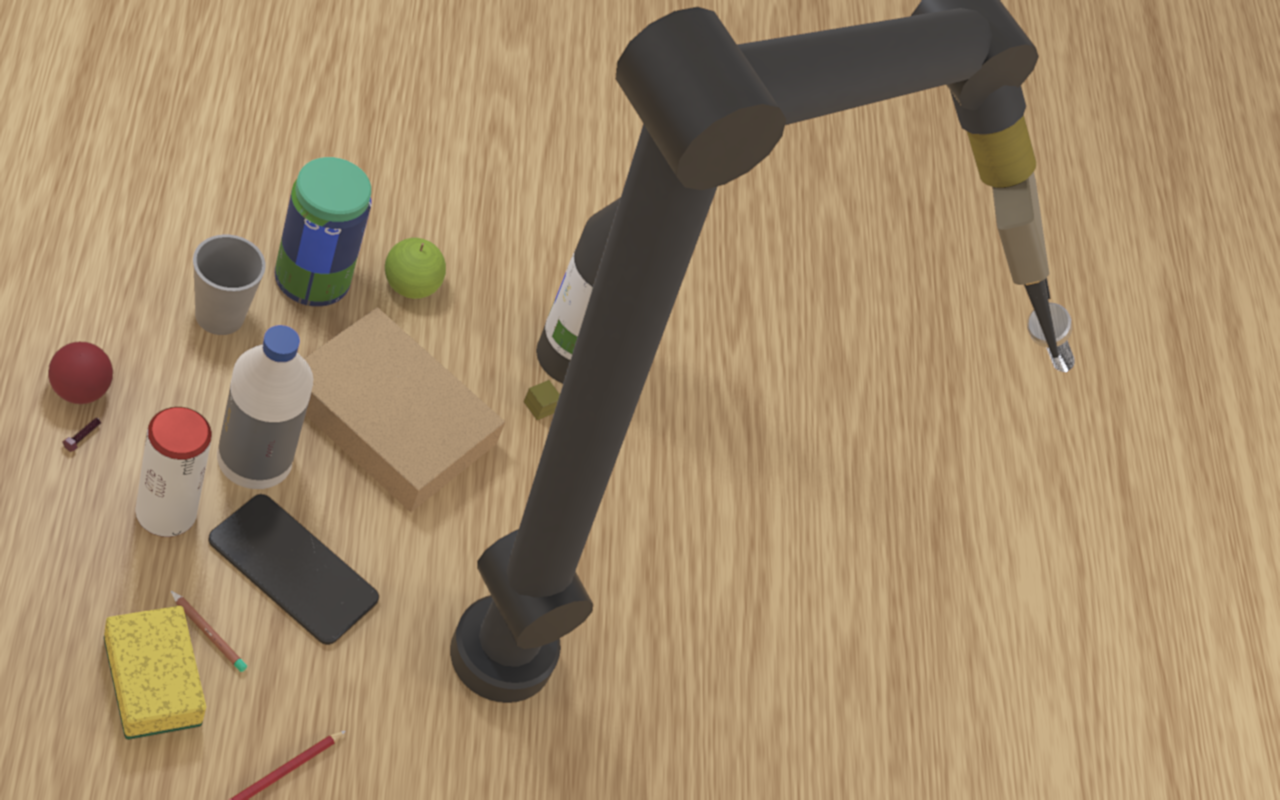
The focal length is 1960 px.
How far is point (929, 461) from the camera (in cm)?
202.3
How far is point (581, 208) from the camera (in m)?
2.088
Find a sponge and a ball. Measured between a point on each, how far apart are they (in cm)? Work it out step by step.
Sponge: pixel (154, 672), depth ≈ 161.3 cm
Ball: pixel (80, 372), depth ≈ 173.7 cm
Gap in the image plane ≈ 26.7 cm
Depth gap = 173.7 − 161.3 = 12.4 cm
Distance = √(gap in the image plane² + depth gap²) = √(26.7² + 12.4²) = 29.4 cm
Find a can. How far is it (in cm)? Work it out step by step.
Position in the image: (173, 471)
Edge pixels: (142, 465), (203, 477)
Size in pixels = √((203 − 142)² + (477 − 465)²) = 62 px
Actual size ≈ 5.1 cm
Distance from the camera = focal length × actual size ÷ size in pixels = 1960 × 5.1 ÷ 62 = 161.2 cm
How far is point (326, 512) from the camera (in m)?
1.786
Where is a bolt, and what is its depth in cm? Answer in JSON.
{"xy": [80, 435], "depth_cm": 174.9}
